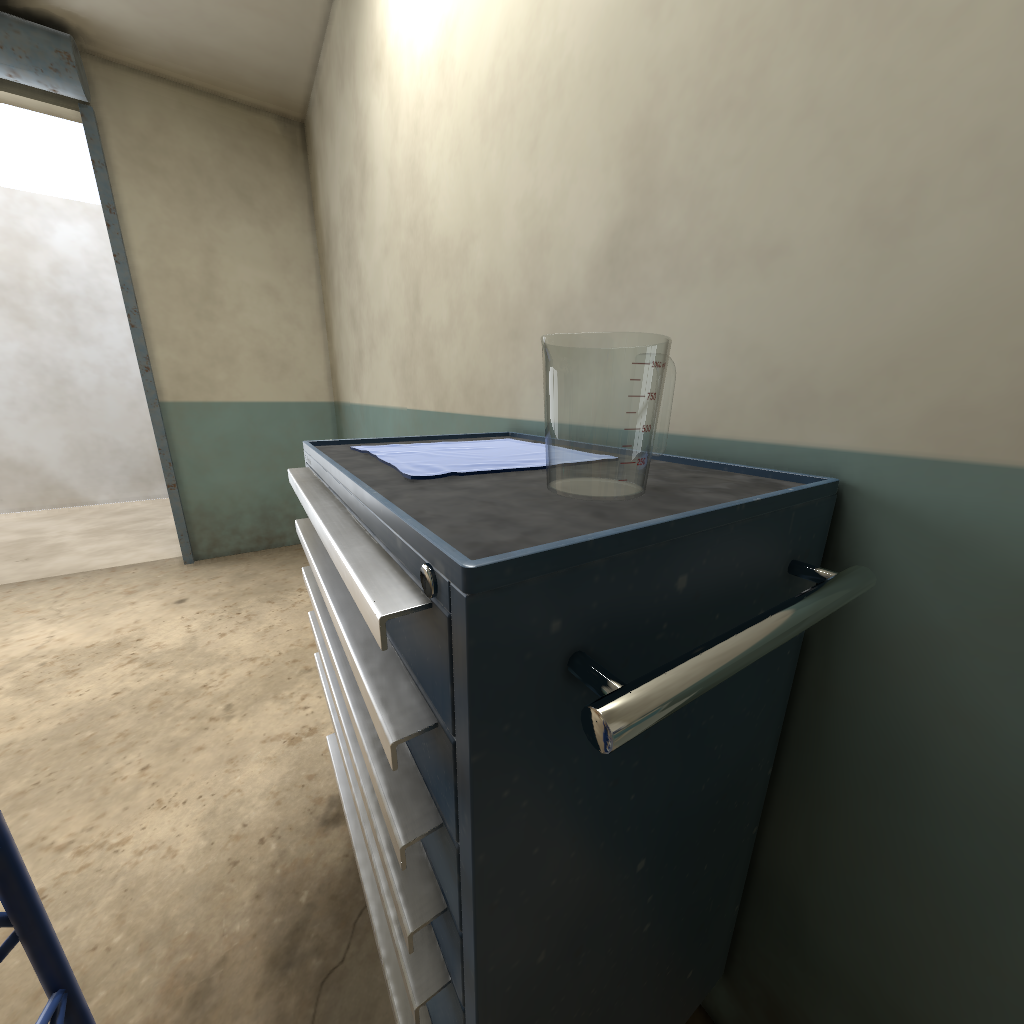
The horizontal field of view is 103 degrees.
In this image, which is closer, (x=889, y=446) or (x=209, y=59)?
(x=889, y=446)

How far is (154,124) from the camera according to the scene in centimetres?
209.2

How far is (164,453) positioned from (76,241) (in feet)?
9.187

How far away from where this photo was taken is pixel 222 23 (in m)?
1.763

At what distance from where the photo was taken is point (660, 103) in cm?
55.9

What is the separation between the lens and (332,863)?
3.104ft

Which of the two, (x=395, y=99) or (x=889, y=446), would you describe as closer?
(x=889, y=446)

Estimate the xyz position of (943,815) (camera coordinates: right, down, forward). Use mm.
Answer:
(441, 311, 414)

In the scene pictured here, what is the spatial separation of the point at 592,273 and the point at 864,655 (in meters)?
0.677

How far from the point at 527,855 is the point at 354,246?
2.310m

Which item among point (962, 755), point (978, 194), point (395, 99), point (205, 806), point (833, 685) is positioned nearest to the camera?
point (978, 194)

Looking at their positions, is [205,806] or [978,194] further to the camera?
[205,806]

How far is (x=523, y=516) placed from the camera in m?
0.331

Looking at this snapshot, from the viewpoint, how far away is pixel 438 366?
50.98 inches

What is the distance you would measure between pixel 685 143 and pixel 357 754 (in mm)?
880

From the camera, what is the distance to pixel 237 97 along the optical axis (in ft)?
7.230

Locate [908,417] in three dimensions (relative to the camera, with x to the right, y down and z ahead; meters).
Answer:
(0.386, -0.092, 0.394)

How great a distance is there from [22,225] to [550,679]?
558.3 cm

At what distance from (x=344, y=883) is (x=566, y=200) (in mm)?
1484

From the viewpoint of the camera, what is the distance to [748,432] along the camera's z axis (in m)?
0.522

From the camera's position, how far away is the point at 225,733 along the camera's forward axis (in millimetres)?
1304

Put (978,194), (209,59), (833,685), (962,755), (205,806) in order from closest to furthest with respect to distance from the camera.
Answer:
(978,194), (962,755), (833,685), (205,806), (209,59)

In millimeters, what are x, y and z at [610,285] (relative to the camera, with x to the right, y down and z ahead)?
(164, -378, 675)
